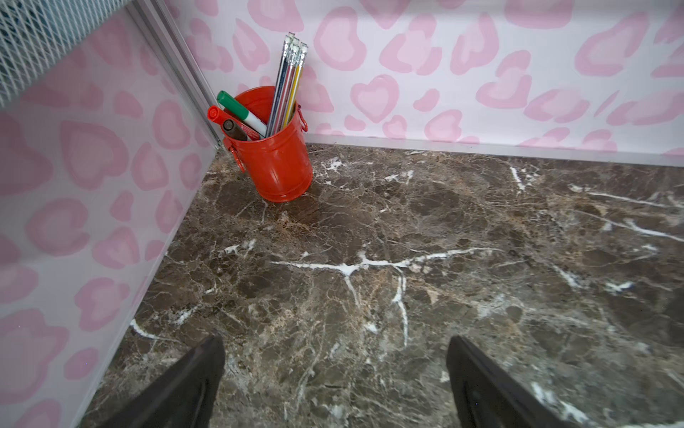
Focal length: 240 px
(1) How far is the red pencil cup at column 275, row 159 from my fingertips? Round it.
Solution: Approximately 9in.
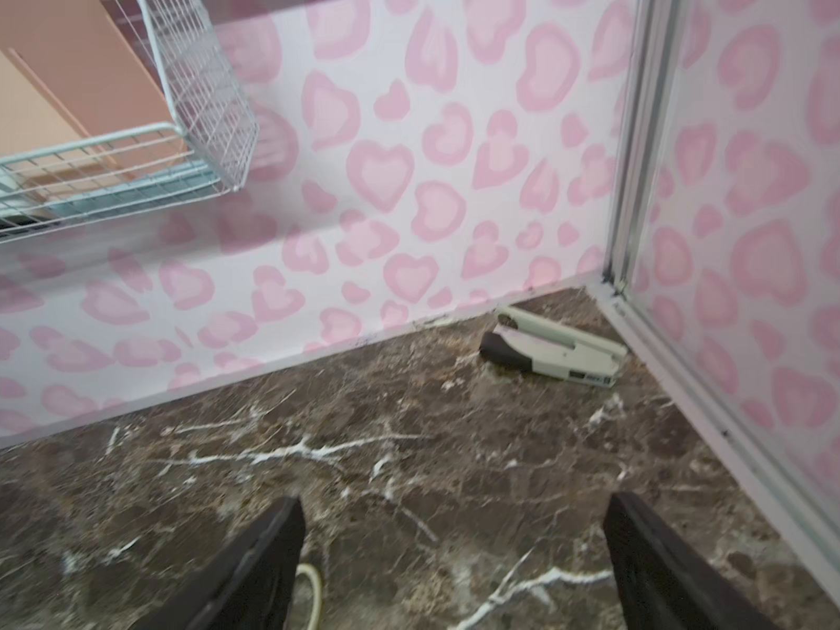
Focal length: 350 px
(2) How far is the stapler at column 553, row 354 from my fingertips? Round it.
Solution: Approximately 12in.
